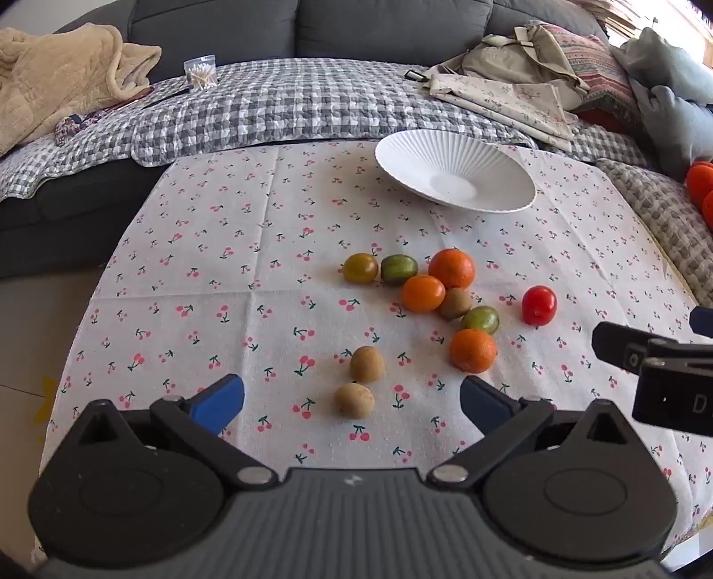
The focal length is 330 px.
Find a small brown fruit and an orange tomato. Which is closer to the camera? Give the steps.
Small brown fruit: pixel (352, 399), depth: about 21.8 cm
Orange tomato: pixel (422, 292), depth: about 27.2 cm
Comparison: 21.8 < 27.2
Closer: small brown fruit
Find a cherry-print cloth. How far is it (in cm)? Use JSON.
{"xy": [223, 276], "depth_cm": 30.8}
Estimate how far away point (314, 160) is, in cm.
45.8
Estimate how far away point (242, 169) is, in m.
0.44
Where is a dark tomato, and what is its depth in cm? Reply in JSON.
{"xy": [538, 300], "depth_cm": 26.4}
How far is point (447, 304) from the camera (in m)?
0.27
